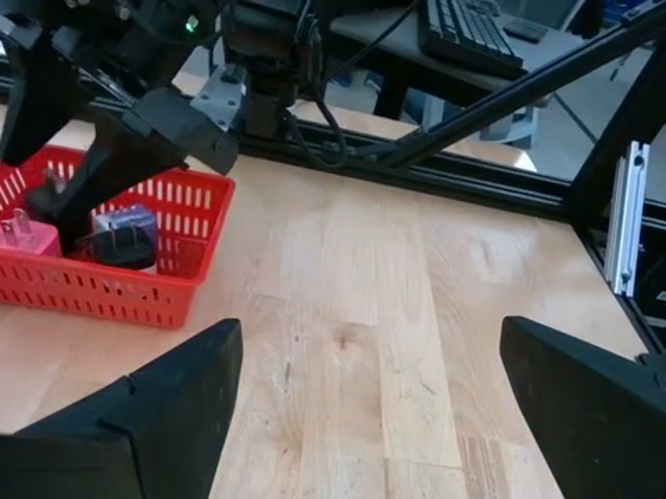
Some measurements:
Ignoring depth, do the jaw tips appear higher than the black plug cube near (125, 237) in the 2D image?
No.
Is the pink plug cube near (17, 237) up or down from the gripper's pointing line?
Down.
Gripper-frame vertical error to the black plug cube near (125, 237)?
Down by 3.3 centimeters.
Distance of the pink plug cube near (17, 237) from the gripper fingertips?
Roughly 24.6 centimeters.
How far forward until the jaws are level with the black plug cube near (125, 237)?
Roughly 17.6 centimeters.
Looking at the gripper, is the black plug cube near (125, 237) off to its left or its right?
Left.
